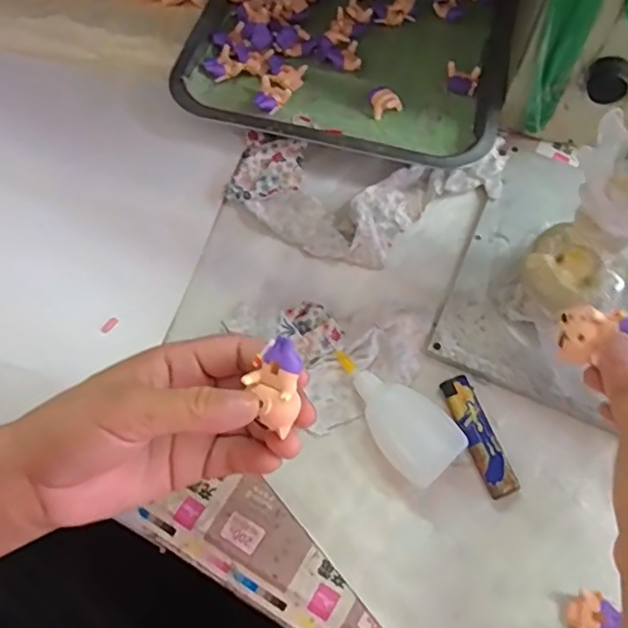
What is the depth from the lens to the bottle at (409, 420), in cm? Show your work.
Edges: (336, 355), (448, 467)
Actual span across the view ~ 10.2 cm
Span in the image = sqrt((448 - 336)**2 + (467 - 355)**2) = 158 px
Focal length ~ 590 px
Distance = focal length * actual span / span in the image = 590 * 10.2 / 158 = 38.1 cm
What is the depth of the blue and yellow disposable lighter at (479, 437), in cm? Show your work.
Edges: (450, 378), (507, 496)
Actual span across the view ~ 8.5 cm
Span in the image = sqrt((507 - 450)**2 + (496 - 378)**2) = 131 px
Distance = focal length * actual span / span in the image = 590 * 8.5 / 131 = 38.3 cm
